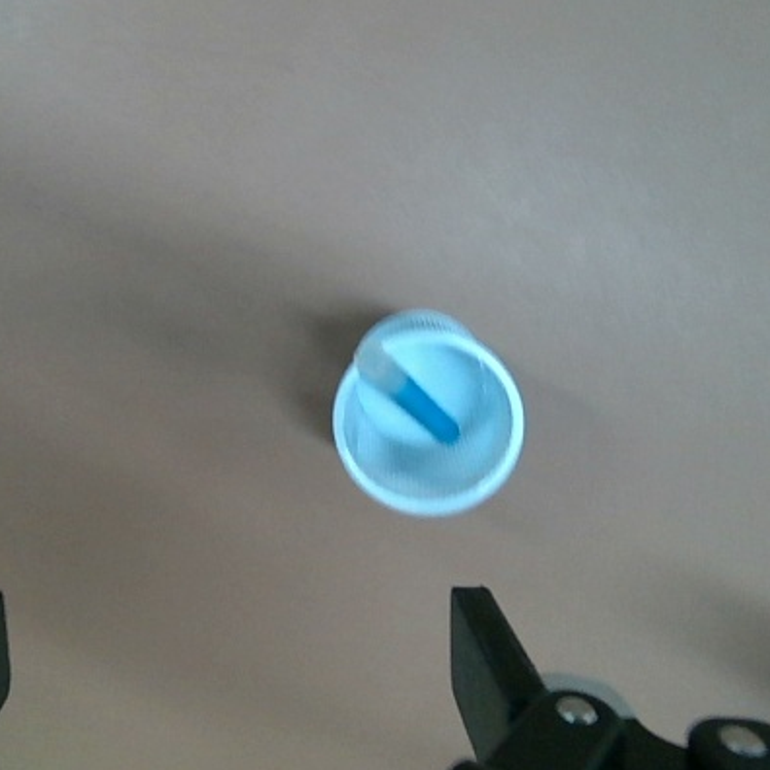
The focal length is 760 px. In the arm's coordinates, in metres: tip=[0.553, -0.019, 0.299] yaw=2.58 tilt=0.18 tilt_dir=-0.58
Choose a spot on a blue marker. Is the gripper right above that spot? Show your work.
Blue marker: at (411, 391)
Spot straight below the gripper: (347, 368)
Offset right in the image ≈ 0.038 m
Offset up in the image ≈ -0.001 m
Image right, in the arm's axes = (cos(yaw), sin(yaw)) = (cos(2.58), sin(2.58)) = (-0.846, 0.533)
Image up, in the arm's axes = (-sin(yaw), cos(yaw)) = (-0.533, -0.846)
Move = offset right * image right + offset up * image up = 0.038 * (-0.846, 0.533) + (-0.001) * (-0.533, -0.846) = (-0.032, 0.021) m
New position = tip + move = (0.553, -0.019) + (-0.032, 0.021) = (0.521, 0.002) m
Length of the move = sqrt((-0.032)^2 + 0.021^2) = 0.038 m
Lined up (within 0.02 m)? 0.038 >= 0.02, so no
